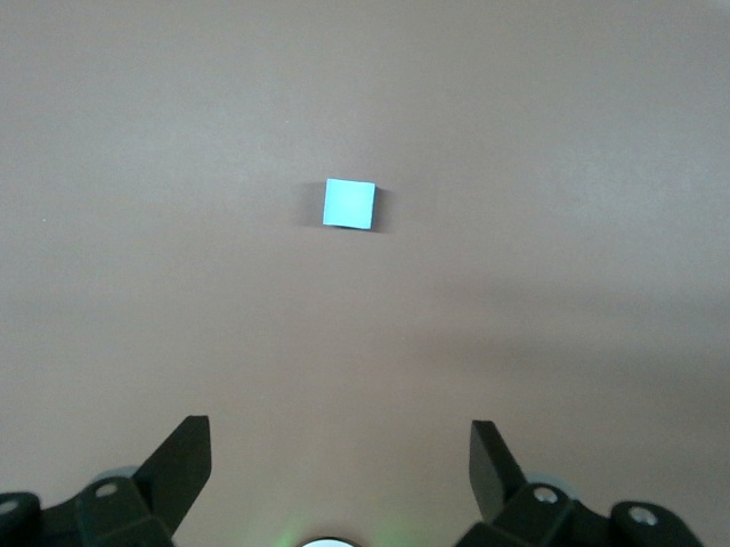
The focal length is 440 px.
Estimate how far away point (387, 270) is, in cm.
62.8
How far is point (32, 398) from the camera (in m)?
0.671
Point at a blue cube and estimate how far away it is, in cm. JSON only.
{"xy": [348, 198], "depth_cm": 55.6}
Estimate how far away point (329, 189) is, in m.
0.555
